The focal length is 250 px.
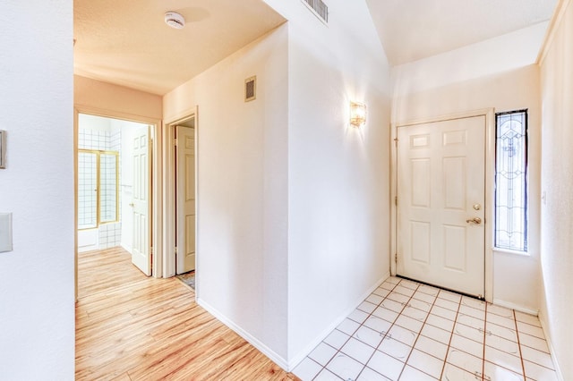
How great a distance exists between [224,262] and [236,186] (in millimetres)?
730

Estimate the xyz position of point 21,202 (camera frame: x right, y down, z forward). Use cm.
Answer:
(-91, 4, 84)

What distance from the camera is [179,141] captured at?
3.25 metres

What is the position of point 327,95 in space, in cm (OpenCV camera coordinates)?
(34, -80, 208)

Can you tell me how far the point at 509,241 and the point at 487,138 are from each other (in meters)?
1.11

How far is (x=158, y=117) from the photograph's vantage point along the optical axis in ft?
10.3

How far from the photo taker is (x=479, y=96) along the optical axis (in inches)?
105

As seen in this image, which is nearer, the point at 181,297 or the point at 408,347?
the point at 408,347

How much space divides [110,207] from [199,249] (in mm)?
3626

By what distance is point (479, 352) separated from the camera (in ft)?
6.14

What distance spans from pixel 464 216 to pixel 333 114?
1.97 m

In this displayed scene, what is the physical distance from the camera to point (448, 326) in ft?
7.20

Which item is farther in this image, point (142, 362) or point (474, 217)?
point (474, 217)

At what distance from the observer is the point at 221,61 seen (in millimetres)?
2230

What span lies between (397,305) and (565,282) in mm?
1332

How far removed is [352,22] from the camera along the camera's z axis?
7.88ft

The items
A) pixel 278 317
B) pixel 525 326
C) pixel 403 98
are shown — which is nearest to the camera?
pixel 278 317

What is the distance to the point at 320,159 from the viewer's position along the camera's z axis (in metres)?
2.00

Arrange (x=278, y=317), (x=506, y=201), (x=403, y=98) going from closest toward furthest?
1. (x=278, y=317)
2. (x=506, y=201)
3. (x=403, y=98)

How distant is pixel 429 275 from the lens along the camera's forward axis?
304cm

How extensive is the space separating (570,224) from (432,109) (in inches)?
74.4

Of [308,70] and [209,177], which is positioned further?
[209,177]

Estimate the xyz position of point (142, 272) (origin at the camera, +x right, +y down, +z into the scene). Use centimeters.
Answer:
(-200, 114, 342)
